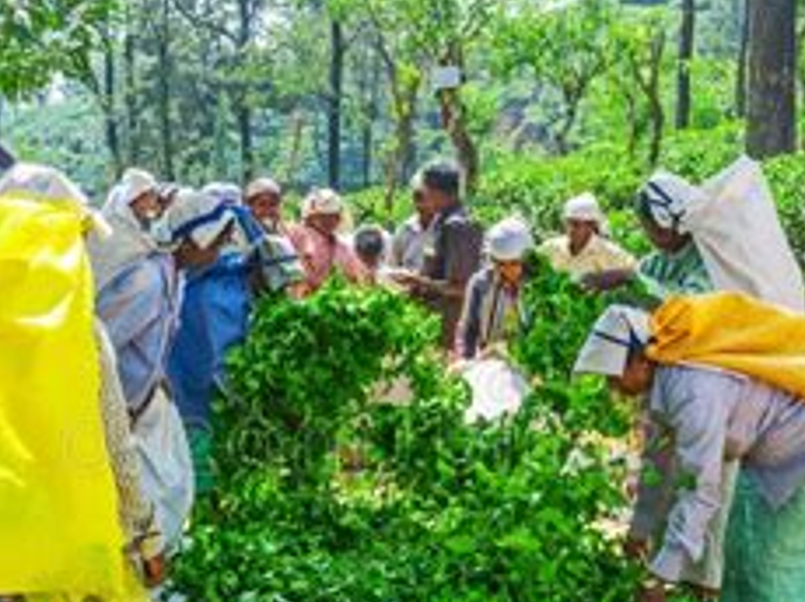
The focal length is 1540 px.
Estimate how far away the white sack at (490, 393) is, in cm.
585.9
